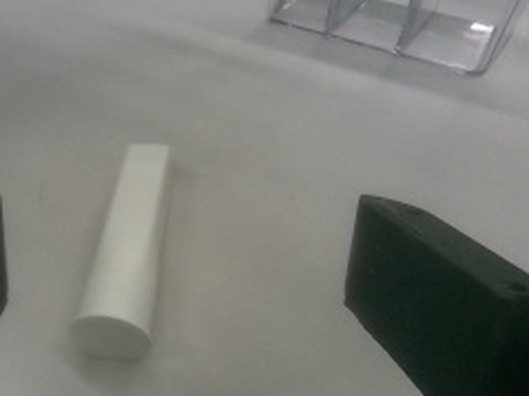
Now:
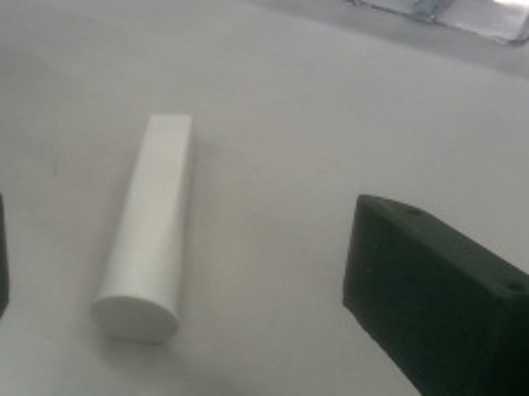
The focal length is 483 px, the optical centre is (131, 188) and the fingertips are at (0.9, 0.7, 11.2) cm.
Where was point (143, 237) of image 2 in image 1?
[120, 261]
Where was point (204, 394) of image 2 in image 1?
out of view
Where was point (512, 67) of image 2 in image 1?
[471, 97]
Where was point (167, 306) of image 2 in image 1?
[141, 325]
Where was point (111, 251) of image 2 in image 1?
[90, 273]
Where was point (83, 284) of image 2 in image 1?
[62, 305]
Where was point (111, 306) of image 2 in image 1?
[89, 325]
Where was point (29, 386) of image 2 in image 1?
out of view
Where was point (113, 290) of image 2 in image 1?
[91, 311]
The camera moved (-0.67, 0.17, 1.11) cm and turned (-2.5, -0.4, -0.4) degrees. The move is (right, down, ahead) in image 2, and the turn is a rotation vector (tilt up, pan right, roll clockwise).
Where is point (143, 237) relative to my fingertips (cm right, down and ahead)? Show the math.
Match in image 1: (120, 261)
Lens distortion: small
Corrected for the turn = (120, 261) rotated by (2.5, 0.4, 0.4) degrees = (123, 239)
Shift in x = 123 - 143 = -20 px
Pixels from centre = 123 - 131 = -8 px
Depth = (focal length × move right - pixels from centre × move ahead) / shift = (483 × (-0.67) - (-8) × 1.11) / (-20) = (-323.61 - (-8.88)) / (-20) = -314.73 / (-20) = 15.7 cm
Right of the camera = (x - centre x) × depth / focal length = (143 - 131) × 15.7 / 483 = 0.4 cm
Down from the camera = (y - centre y) × depth / focal length = (237 - 188) × 15.7 / 483 = 1.6 cm
From the fingertips = (right, down, depth) - fingertips = (0.4, 1.6, 15.7) - (0.9, 0.7, 11.2) = (-0.5, 0.9, 4.5) cm
Would the fingertips close on that exact spot? no
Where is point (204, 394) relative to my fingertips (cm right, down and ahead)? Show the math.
Match in image 1: out of view, so can't triangulate
Depth ≈ 13.9 cm
Right of the camera = (x - centre x) × depth / focal length = (204 - 131) × 13.9 / 483 = 2.1 cm
Down from the camera = (y - centre y) × depth / focal length = (394 - 188) × 13.9 / 483 = 5.9 cm
From the fingertips = (right, down, depth) - fingertips = (2.1, 5.9, 13.9) - (0.9, 0.7, 11.2) = (1.2, 5.2, 2.7) cm
Would the fingertips close on that exact spot? no
